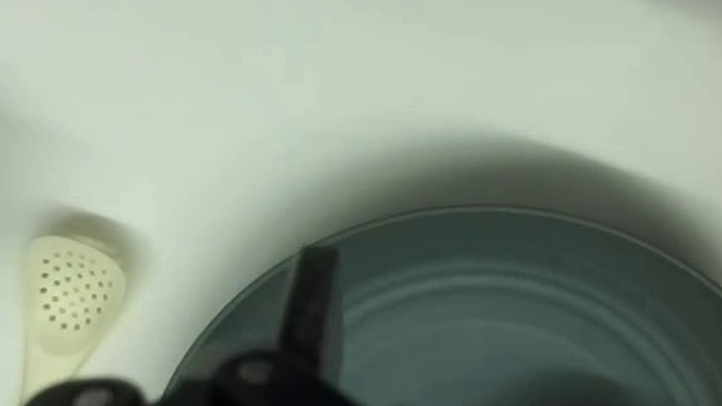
camera depth of the point at x=373, y=108 = 33.8 centimeters
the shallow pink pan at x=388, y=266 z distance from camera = not found
distance from the point at x=533, y=372 to the plate at x=480, y=320 = 3.1 centimeters
